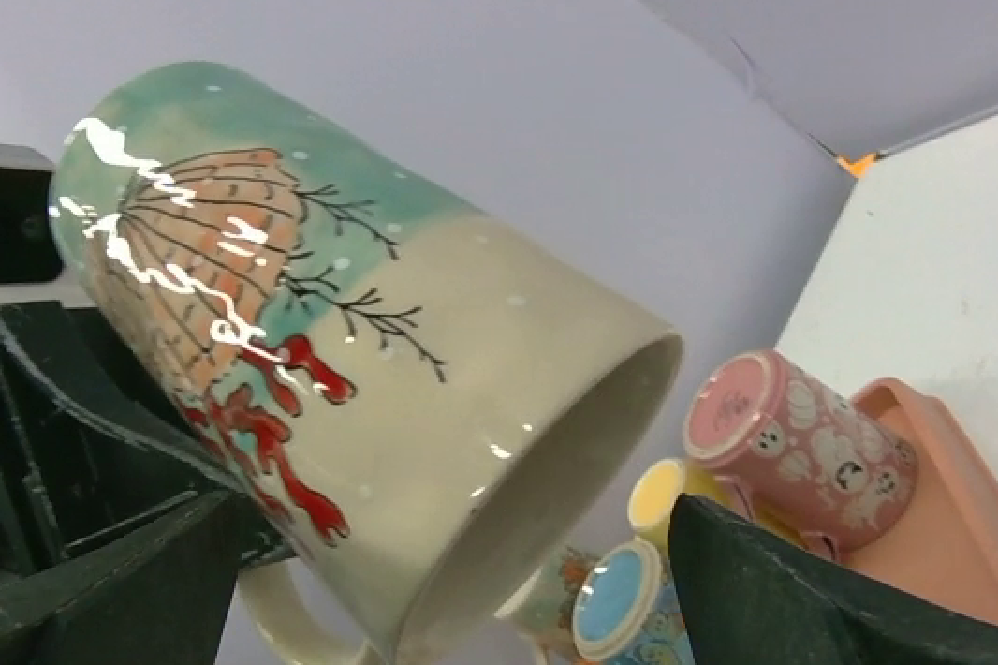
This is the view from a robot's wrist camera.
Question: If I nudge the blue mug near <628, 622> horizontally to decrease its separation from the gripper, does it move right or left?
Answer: left

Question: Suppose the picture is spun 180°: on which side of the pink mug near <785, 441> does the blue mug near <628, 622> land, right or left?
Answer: right

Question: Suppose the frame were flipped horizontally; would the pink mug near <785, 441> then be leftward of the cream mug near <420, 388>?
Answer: yes

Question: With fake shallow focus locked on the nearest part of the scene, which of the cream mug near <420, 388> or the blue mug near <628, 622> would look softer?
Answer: the blue mug

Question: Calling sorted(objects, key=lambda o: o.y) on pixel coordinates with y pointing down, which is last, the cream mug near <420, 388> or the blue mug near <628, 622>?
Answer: the blue mug

